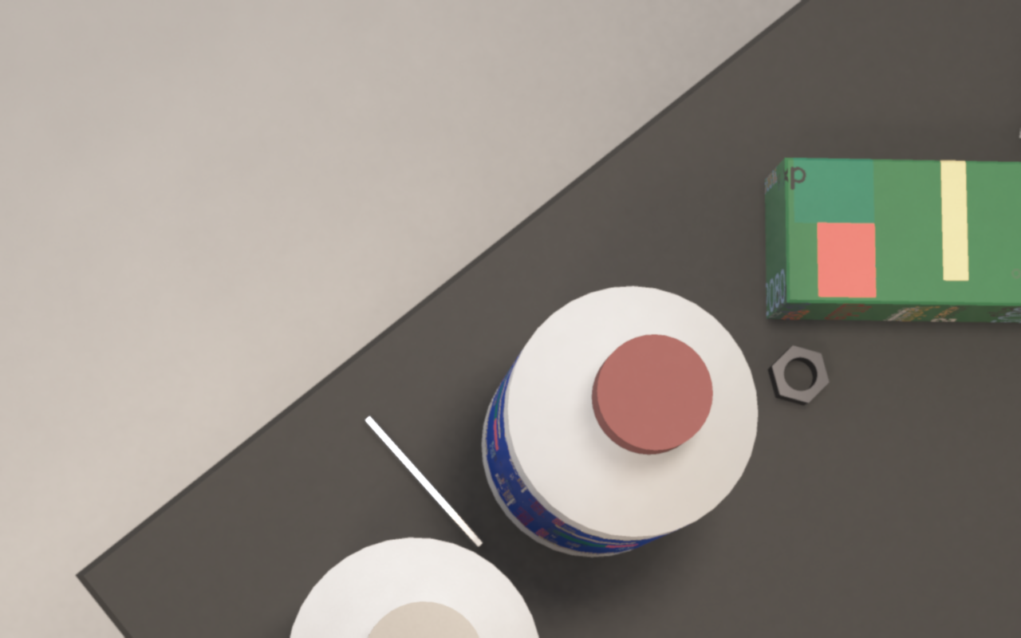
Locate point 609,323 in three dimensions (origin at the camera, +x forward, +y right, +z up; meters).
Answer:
(0.697, 0.026, -0.001)

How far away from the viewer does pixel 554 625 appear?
2.619 feet

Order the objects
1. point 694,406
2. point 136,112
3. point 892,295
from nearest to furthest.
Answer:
point 694,406, point 892,295, point 136,112

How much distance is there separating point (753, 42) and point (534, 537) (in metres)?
0.174

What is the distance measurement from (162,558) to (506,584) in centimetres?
15.0

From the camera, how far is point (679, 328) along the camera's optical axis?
699 millimetres

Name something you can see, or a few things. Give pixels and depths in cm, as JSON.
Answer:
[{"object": "bottle", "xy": [620, 423], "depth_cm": 66.4}]

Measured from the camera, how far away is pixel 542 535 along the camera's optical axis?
778 millimetres

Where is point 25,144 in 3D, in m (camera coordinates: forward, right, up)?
(1.719, -0.321, 0.115)

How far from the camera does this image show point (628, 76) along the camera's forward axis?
69.28 inches

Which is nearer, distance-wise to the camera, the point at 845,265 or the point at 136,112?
the point at 845,265

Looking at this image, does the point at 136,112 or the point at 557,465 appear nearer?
the point at 557,465

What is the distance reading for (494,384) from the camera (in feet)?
2.650

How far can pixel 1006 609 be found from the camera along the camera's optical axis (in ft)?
2.660

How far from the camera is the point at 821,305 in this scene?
31.09 inches

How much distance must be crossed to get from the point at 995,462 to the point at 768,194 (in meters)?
0.110

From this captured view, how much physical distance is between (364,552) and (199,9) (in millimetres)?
1106

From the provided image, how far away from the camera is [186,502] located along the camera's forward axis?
795 millimetres
